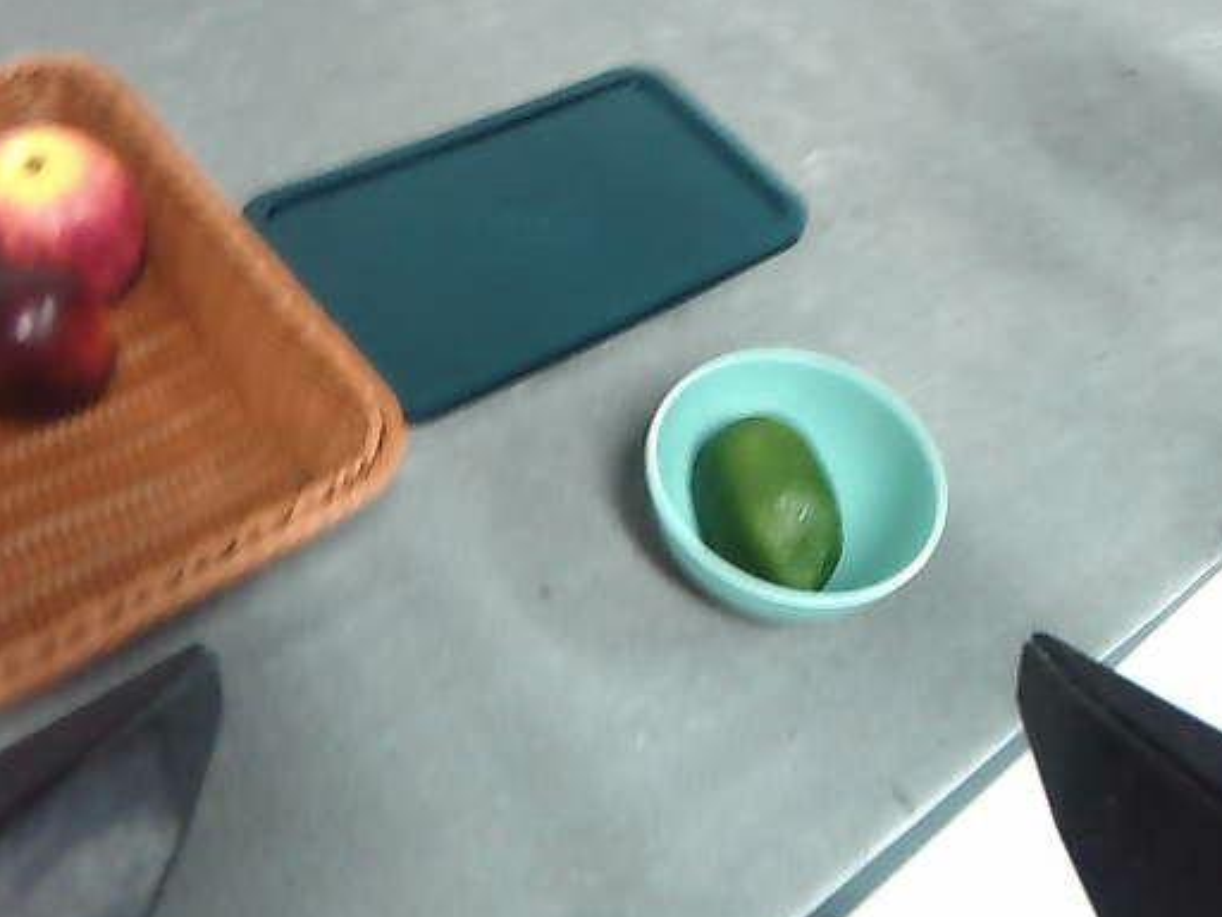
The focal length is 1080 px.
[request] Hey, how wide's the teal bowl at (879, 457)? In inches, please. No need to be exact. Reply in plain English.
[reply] Roughly 5 inches.
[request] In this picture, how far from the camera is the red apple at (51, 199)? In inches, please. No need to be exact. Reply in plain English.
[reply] 17 inches or so.
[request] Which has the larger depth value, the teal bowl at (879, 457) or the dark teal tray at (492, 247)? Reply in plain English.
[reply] The dark teal tray is the farther one.
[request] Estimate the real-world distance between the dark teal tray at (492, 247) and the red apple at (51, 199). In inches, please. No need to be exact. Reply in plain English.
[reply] About 8 inches, straight-line.
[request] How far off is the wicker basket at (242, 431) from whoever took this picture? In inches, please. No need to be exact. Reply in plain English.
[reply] Depth: 18 inches.
